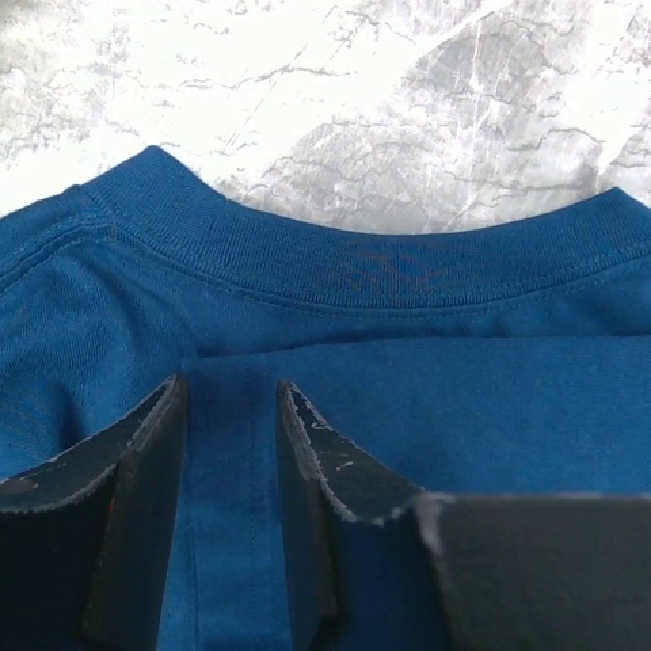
Work out how far the blue cloth seen at column 502, row 358 is from the camera's viewpoint.
1) 16.1 centimetres
2) 8.8 centimetres
1
The blue cloth seen at column 502, row 358, relative to the gripper: left side or right side?
1) right
2) left
1
